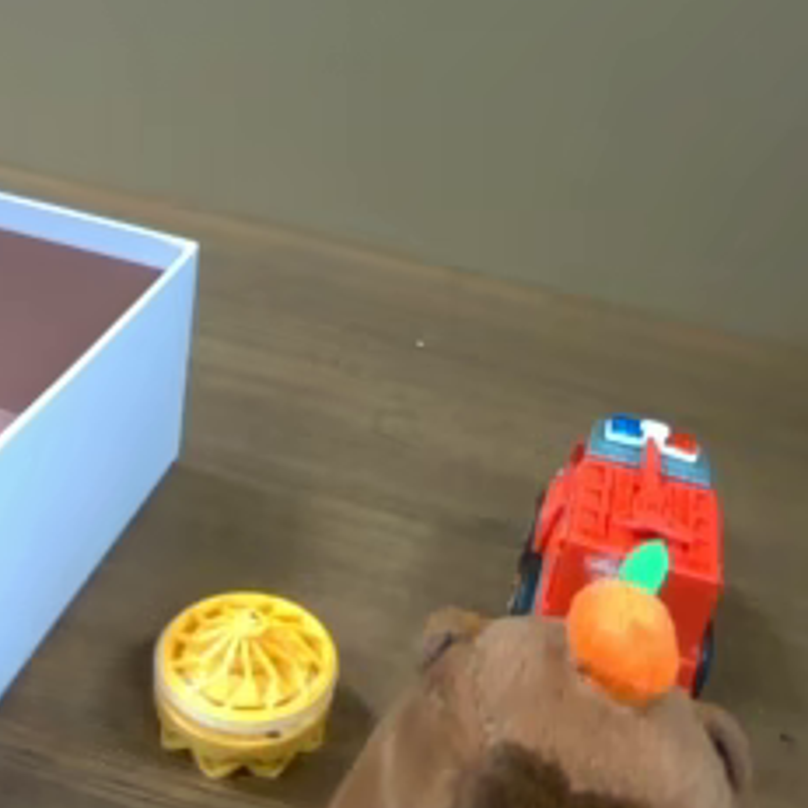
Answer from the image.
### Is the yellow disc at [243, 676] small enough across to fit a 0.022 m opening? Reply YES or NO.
NO

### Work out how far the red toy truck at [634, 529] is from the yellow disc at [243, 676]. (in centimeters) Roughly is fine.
It's about 12 cm.

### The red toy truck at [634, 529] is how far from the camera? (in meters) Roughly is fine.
0.33 m, roughly.

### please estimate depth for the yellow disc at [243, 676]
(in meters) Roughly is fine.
0.31 m, roughly.

